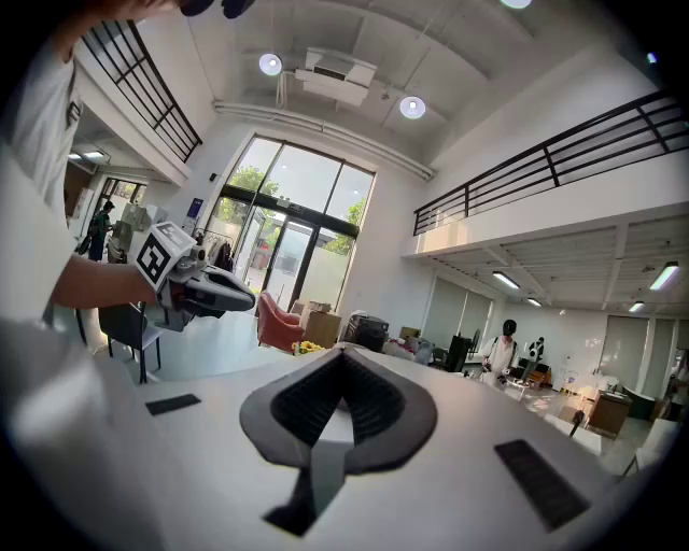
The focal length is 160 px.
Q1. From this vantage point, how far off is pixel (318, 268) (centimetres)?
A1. 371.1

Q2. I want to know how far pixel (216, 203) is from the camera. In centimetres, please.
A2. 316.3

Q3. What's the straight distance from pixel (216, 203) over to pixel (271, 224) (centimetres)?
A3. 150.0

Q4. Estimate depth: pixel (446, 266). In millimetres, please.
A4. 4248

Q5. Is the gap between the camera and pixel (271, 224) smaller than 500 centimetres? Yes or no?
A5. Yes.

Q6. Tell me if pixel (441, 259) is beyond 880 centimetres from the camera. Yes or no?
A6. No.

